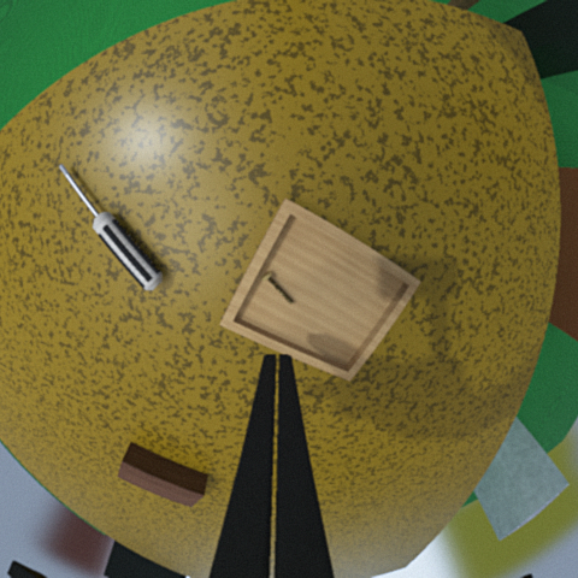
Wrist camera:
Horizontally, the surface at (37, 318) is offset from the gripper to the left.
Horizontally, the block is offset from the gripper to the left.
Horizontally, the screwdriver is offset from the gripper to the left.
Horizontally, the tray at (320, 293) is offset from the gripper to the right.
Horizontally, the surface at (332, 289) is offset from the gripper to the right.
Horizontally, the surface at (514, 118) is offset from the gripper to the right.
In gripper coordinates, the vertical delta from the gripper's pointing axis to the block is 17.5 cm down.
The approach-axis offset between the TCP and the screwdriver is 3.6 cm.
